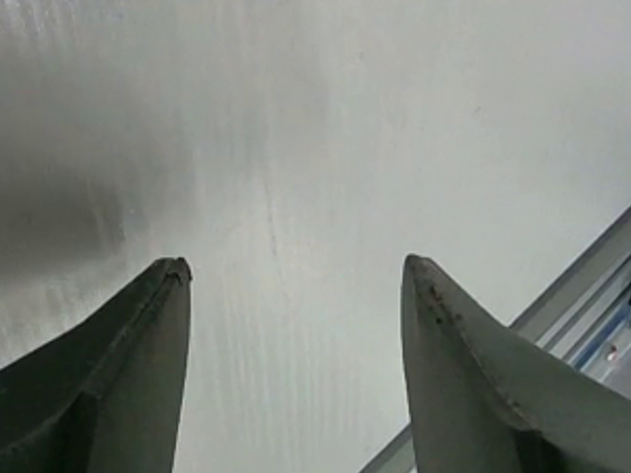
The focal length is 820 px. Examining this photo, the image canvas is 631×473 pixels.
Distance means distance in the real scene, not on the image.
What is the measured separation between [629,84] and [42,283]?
10.34 inches

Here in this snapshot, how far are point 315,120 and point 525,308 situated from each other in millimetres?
207

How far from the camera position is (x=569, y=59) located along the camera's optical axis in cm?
26.7

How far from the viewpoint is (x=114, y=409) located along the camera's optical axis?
0.305ft

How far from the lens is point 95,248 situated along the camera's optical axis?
0.472 feet

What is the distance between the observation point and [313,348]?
0.733 ft

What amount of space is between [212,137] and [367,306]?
98 mm

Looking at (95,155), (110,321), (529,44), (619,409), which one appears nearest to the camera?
(619,409)

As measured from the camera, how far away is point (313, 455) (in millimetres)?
255

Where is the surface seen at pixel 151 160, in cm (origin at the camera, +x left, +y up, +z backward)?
(2.9, 1.4, -14.4)

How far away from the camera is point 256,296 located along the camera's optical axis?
19.1 cm

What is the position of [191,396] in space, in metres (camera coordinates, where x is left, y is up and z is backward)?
(0.028, -0.036, -0.190)

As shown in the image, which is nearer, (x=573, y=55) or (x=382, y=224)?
(x=382, y=224)

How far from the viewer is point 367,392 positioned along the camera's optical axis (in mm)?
265

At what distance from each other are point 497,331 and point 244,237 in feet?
0.259

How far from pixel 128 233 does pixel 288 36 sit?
0.049 meters

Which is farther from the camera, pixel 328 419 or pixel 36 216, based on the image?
pixel 328 419

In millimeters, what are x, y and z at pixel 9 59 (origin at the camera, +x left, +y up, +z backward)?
(44, 25, -114)

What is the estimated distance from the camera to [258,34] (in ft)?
0.494

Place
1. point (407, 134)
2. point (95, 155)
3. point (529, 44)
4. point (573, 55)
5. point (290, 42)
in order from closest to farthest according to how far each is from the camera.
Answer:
point (95, 155), point (290, 42), point (407, 134), point (529, 44), point (573, 55)

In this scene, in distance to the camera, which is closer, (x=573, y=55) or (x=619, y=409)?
(x=619, y=409)

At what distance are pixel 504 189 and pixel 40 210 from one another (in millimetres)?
180

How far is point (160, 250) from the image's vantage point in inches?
6.20
